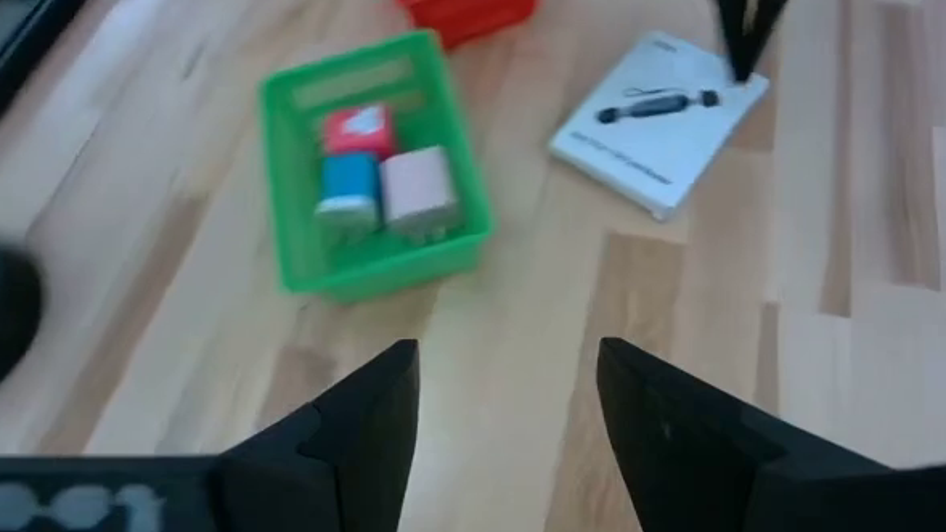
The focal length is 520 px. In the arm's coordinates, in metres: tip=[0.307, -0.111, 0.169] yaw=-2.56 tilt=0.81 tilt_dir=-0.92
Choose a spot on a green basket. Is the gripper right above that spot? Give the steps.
Green basket: pixel (392, 73)
Going straight down, the gripper lands at: (514, 460)
Offset right in the image ≈ -0.070 m
Offset up in the image ≈ 0.239 m
Image right, in the arm's axes = (cos(yaw), sin(yaw)) = (cos(-2.56), sin(-2.56)) = (-0.836, -0.549)
Image up, in the arm's axes = (-sin(yaw), cos(yaw)) = (0.549, -0.836)
Move = offset right × image right + offset up × image up = -0.070 × (-0.836, -0.549) + 0.239 × (0.549, -0.836) = (0.190, -0.161) m
Target = tip + move = (0.307, -0.111) + (0.190, -0.161) = (0.497, -0.272) m
Distance to move = √(0.190² + (-0.161)²) = 0.249 m
Lined up (within 0.02 m)? 0.249 ≥ 0.02, so no
